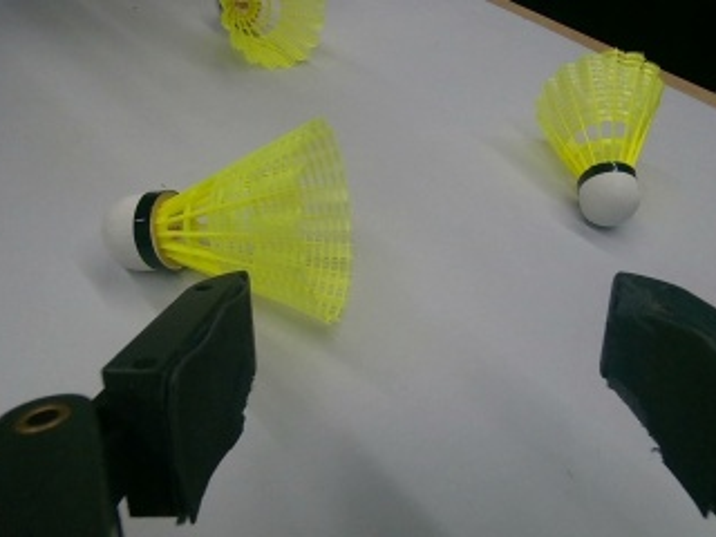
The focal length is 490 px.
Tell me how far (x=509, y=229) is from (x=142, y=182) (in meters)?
0.160

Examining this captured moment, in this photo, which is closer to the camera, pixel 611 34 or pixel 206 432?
pixel 206 432

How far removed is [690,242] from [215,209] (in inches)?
8.68

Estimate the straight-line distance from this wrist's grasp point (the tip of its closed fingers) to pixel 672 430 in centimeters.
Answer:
5.5

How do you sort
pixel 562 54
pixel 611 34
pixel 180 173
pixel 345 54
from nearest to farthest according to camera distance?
pixel 180 173 → pixel 345 54 → pixel 562 54 → pixel 611 34

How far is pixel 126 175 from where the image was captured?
210 mm

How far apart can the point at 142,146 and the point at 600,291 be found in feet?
0.691

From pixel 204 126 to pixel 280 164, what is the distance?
4.57 inches

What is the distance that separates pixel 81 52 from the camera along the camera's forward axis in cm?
27.9

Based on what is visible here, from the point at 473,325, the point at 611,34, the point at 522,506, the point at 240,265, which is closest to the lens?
the point at 522,506

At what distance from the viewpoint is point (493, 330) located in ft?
0.576

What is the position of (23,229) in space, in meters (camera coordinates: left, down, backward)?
(0.120, -0.014, -0.182)

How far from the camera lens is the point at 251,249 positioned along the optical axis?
15.2 cm

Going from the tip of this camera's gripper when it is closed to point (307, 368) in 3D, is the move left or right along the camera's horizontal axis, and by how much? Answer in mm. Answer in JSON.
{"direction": "left", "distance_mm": 31}

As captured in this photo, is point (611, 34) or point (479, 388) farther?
point (611, 34)

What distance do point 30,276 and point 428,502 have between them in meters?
0.147

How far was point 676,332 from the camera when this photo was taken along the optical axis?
7.3cm

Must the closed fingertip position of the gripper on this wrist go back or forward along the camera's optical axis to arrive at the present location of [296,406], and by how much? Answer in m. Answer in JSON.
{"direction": "forward", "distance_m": 0.034}

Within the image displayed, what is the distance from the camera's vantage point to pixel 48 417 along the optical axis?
0.205ft

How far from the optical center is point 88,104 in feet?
0.801

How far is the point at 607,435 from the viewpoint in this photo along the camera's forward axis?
0.496 ft

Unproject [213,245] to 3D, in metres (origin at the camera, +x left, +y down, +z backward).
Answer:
(0.045, -0.007, -0.157)

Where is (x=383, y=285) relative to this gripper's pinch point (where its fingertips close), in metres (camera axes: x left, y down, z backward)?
(0.005, 0.000, -0.072)

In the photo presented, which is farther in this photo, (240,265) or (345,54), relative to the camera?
(345,54)

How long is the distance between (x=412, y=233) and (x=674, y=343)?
0.455 feet

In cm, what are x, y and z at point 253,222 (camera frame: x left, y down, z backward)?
(3.1, -1.4, -14.9)

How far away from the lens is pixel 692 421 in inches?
2.75
